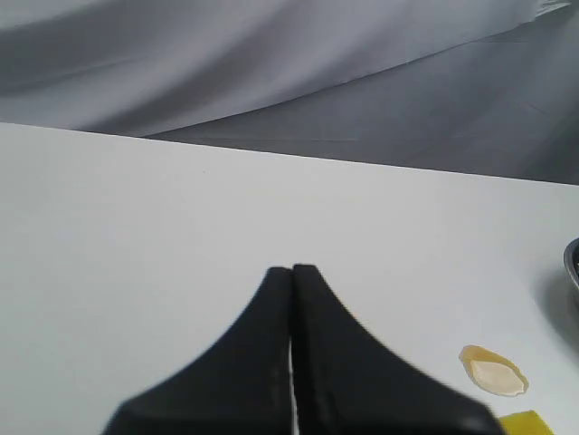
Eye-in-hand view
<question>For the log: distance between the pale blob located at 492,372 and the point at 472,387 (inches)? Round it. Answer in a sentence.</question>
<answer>The straight-line distance between the pale blob located at 492,372 and the point at 472,387 is 1 inch.</answer>
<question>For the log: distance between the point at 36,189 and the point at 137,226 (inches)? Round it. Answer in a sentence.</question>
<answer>The straight-line distance between the point at 36,189 and the point at 137,226 is 5 inches.</answer>
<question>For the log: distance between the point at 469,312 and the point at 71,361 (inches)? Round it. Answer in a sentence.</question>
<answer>The straight-line distance between the point at 469,312 and the point at 71,361 is 13 inches.</answer>
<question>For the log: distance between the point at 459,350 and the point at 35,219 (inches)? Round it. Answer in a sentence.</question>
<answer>The straight-line distance between the point at 459,350 and the point at 35,219 is 16 inches.</answer>
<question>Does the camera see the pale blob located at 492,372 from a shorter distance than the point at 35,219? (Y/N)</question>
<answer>Y</answer>
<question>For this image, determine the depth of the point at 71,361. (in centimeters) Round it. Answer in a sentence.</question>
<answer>From the lens, the point at 71,361 is about 32 centimeters away.</answer>
